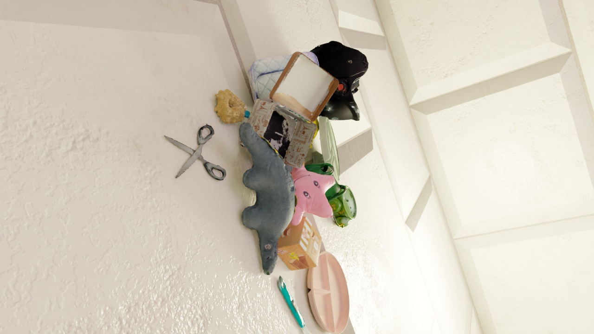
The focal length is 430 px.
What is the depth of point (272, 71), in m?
1.111
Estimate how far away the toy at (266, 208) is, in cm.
98.5
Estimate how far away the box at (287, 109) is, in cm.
107.5
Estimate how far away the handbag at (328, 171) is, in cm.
124.8
